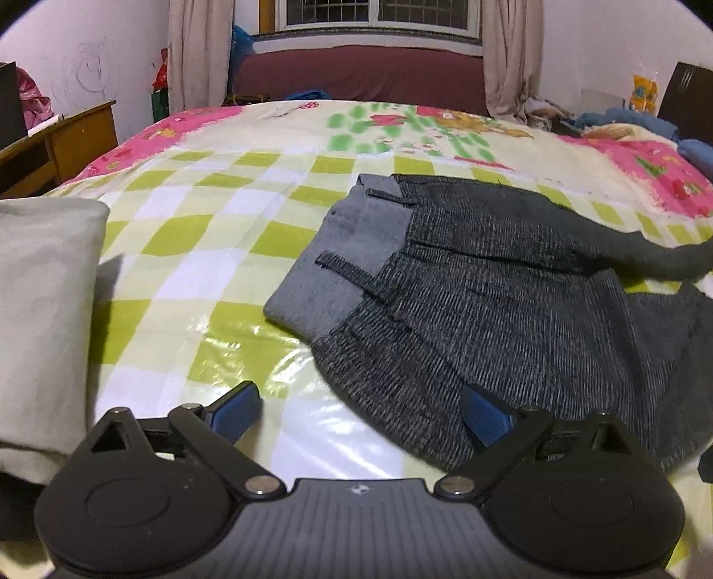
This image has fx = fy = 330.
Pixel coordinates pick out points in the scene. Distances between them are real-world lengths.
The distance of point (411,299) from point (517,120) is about 195.9 cm.
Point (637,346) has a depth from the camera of 15.9 cm.
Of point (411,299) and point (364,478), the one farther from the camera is point (411,299).
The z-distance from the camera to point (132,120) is 149.8 cm.
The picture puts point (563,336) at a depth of 18.8 cm.
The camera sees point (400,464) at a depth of 12.3 cm.
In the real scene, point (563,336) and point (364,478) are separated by 15.6 cm, point to point.
